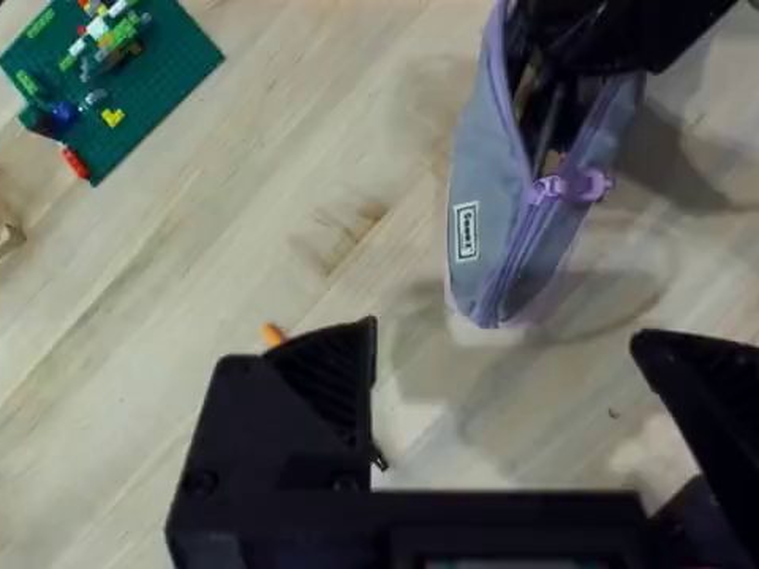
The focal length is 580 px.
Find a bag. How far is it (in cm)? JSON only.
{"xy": [516, 207], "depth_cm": 34.6}
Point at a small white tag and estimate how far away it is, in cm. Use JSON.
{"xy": [467, 211], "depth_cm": 38.1}
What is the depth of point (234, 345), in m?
0.471
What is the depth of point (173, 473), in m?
0.478
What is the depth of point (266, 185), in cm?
47.3
